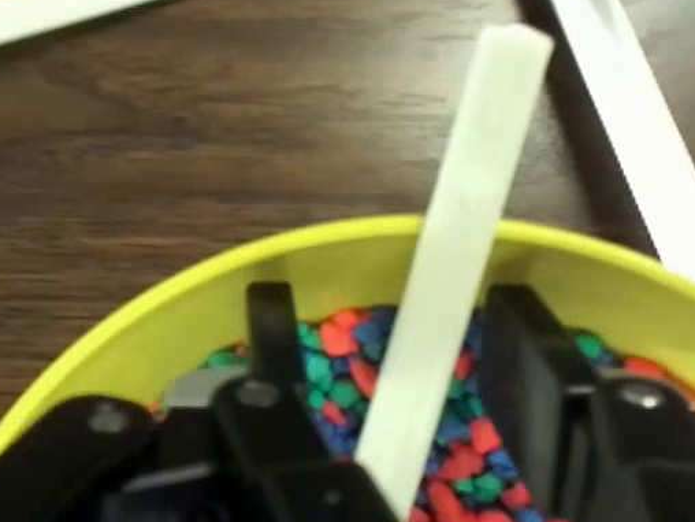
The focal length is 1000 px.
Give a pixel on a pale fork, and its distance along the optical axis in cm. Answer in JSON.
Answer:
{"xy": [6, 18], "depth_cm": 22.0}

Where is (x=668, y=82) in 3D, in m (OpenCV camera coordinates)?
(0.070, -0.039, 0.233)

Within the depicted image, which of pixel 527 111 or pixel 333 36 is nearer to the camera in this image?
pixel 527 111

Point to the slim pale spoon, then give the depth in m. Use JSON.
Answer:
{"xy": [456, 252], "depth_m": 0.161}

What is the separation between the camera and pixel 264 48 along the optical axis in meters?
0.231

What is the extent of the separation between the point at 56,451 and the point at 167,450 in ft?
0.054

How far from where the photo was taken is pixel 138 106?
230 mm

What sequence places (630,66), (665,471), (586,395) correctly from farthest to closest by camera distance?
(630,66), (586,395), (665,471)

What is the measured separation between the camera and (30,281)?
0.745 ft

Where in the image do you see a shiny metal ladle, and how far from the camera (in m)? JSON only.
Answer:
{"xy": [616, 66], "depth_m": 0.215}

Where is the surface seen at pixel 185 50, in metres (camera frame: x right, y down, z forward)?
(-0.038, -0.049, 0.231)

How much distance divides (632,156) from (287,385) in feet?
0.362

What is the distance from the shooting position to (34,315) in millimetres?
227

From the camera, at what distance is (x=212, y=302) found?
16.8cm

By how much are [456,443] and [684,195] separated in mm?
67

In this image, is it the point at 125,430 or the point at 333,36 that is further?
the point at 333,36

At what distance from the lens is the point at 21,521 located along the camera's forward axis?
9.8 cm

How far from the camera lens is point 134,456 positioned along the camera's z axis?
0.382ft

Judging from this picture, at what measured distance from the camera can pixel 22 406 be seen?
6.28 inches

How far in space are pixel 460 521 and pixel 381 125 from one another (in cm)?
8.8
